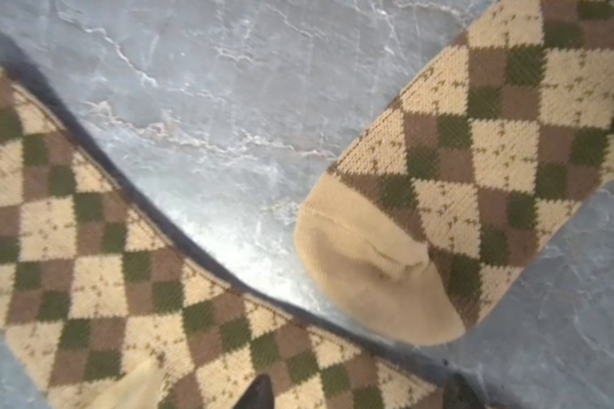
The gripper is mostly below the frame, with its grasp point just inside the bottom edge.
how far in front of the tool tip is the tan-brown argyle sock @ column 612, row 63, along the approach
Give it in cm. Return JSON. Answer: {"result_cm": 6.7}
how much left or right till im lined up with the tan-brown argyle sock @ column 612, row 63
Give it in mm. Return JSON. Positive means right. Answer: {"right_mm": 88}
